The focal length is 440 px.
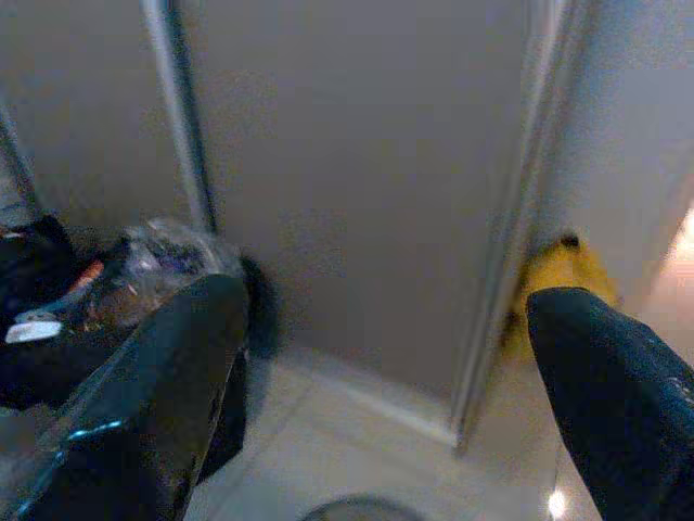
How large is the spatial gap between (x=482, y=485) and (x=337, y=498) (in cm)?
26.9

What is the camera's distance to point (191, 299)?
0.276 feet

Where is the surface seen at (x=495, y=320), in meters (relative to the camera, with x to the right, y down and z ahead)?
(0.238, 0.101, 0.727)

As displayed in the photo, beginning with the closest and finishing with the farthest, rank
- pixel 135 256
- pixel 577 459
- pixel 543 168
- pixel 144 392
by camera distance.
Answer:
1. pixel 144 392
2. pixel 577 459
3. pixel 543 168
4. pixel 135 256

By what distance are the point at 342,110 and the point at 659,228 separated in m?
0.83

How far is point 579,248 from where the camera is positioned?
1021 mm

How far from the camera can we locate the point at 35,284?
887 millimetres

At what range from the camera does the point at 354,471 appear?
0.85m

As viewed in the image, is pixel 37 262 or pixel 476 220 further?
pixel 37 262

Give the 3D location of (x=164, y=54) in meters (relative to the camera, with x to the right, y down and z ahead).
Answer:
(-0.306, -0.337, 0.720)

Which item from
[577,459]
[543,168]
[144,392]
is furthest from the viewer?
[543,168]

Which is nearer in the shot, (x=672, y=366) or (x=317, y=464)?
(x=672, y=366)

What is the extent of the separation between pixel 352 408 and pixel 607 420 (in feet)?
3.06

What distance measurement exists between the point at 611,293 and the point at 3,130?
56.79 inches

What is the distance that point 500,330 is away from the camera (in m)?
0.75

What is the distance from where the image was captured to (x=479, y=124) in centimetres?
57.7

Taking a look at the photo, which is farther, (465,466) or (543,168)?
(465,466)

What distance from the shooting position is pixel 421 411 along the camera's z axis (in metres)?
0.94

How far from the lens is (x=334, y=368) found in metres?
1.02

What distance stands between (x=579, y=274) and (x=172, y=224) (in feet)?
2.85

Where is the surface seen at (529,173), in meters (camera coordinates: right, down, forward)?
(0.236, -0.114, 0.578)

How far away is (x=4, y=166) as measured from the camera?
3.709 feet

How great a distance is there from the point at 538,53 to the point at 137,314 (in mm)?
735
